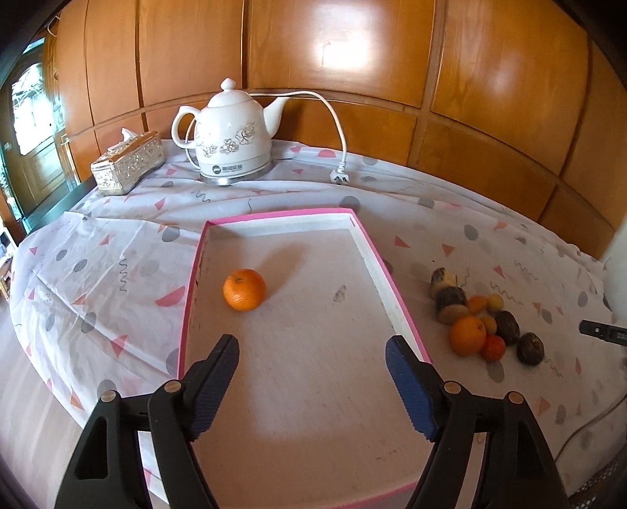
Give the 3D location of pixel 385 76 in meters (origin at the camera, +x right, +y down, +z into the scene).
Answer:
(0.141, -0.375, 0.330)

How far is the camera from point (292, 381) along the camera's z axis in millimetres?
180

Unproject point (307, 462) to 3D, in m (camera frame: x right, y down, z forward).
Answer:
(-0.003, 0.138, 0.135)

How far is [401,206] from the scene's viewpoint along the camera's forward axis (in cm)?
34.9

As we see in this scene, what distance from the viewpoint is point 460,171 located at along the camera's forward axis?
41.5 cm

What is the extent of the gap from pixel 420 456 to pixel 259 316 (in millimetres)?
191

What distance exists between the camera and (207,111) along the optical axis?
326 mm

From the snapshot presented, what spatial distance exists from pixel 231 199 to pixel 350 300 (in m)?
0.234

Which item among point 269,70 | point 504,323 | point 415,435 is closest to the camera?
point 415,435

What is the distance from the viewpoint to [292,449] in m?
0.142

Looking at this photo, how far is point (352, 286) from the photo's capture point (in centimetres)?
25.0

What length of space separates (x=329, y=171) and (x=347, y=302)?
0.314 meters

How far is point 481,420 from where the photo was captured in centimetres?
5.4

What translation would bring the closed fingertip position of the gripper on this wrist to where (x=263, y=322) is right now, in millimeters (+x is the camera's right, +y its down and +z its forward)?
(-44, 11, 85)

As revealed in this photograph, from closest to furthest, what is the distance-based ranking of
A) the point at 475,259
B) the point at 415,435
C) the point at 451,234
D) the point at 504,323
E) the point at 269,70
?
1. the point at 415,435
2. the point at 504,323
3. the point at 475,259
4. the point at 451,234
5. the point at 269,70

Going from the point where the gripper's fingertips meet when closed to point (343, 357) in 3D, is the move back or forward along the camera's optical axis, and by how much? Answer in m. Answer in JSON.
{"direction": "forward", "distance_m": 0.066}

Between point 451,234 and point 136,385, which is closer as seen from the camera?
point 136,385

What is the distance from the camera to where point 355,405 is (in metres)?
0.168

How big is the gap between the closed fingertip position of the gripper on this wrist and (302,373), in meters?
0.072

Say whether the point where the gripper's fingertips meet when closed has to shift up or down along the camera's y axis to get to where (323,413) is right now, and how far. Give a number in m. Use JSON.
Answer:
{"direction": "down", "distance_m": 0.073}

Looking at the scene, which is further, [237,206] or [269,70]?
[269,70]

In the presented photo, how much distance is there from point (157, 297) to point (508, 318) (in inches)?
16.17

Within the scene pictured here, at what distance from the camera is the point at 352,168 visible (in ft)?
1.516

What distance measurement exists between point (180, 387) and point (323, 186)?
0.332 metres

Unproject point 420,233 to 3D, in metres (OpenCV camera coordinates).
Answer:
(0.166, -0.061, 0.338)

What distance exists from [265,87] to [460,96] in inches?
15.98

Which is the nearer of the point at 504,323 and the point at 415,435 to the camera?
the point at 415,435
